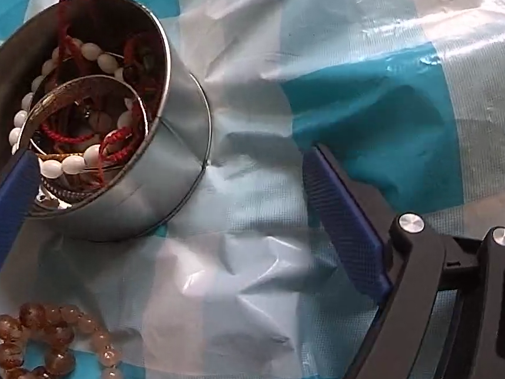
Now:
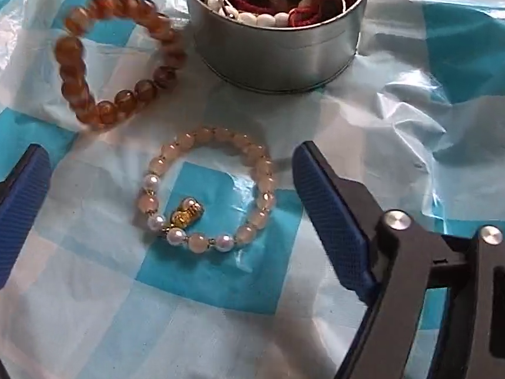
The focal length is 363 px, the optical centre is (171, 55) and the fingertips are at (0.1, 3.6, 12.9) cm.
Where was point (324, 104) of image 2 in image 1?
[159, 259]
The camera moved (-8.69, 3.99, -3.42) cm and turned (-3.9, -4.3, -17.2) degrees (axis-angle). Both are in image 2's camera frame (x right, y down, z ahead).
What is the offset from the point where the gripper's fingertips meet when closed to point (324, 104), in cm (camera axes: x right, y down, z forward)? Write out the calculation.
Match in image 1: (159, 259)
Lens distortion: too large to triangulate
Depth ≈ 15.5 cm
Right of the camera ≈ 7.0 cm
Down from the camera ≈ 2.3 cm
Offset = (right, down, depth) − fingertips = (7.0, 2.3, 15.5) − (0.1, 3.6, 12.9) = (6.9, -1.3, 2.6) cm
Would closing now pinch that exact spot? no
